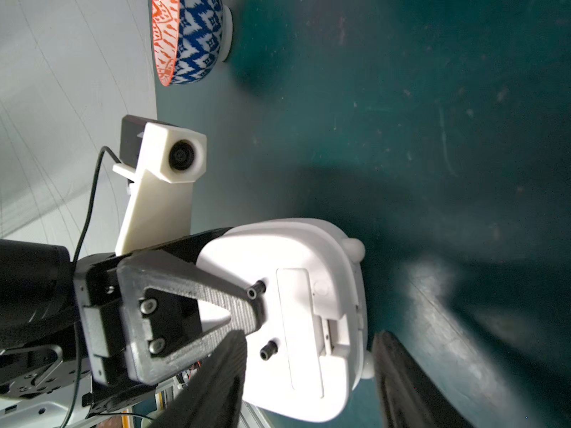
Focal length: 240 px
How far away from the viewer does the long rectangular cover panel at (301, 332) sit in cm? Round it. Answer in JSON.
=> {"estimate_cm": 11}
What's the camera's distance to pixel (166, 320) in cm? Round it. Answer in JSON.
=> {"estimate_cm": 13}
From where this photo was taken, how far away is pixel (348, 207) in cm? Round it. Answer in JSON.
=> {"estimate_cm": 14}
Give me the depth of pixel (480, 118). Measure in cm. Round it. Answer in JSON.
=> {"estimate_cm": 9}
How much farther into the scene does pixel (144, 357) lie than pixel (561, 91) in cm? Round it. Answer in JSON.
=> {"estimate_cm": 7}
